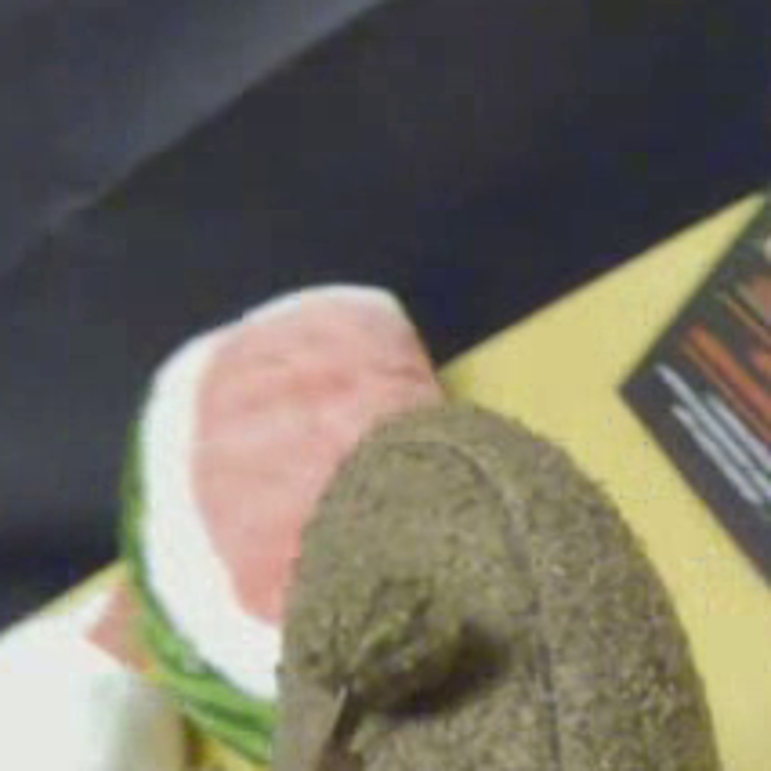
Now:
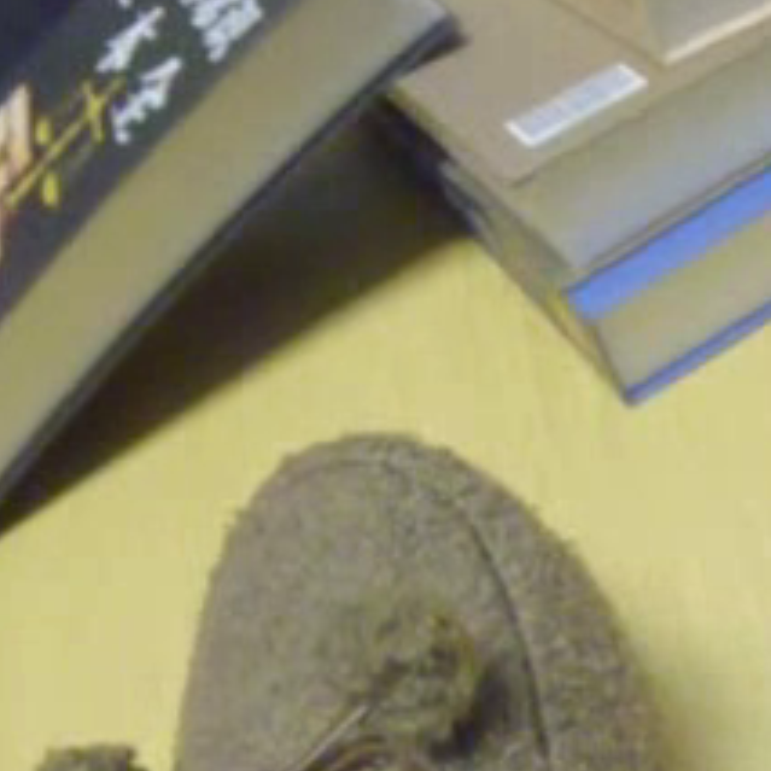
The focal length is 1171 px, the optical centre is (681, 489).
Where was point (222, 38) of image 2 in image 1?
out of view
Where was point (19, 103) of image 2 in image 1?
out of view
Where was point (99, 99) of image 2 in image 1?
out of view
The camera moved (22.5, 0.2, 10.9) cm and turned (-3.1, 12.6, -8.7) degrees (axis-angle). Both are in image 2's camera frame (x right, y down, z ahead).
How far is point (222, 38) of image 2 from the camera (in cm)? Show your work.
In image 1: out of view, so can't triangulate
Depth ~ 28.2 cm
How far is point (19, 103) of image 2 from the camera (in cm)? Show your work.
In image 1: out of view, so can't triangulate
Depth ~ 35.4 cm
